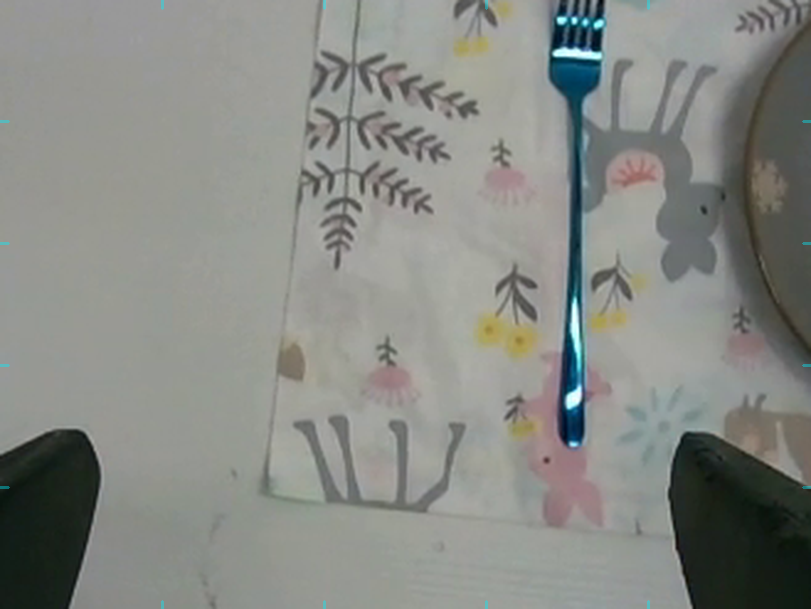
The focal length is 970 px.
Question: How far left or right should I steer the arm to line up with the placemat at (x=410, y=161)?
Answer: Right 4 mm.

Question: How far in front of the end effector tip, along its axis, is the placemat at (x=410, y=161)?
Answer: Roughly 241 mm.

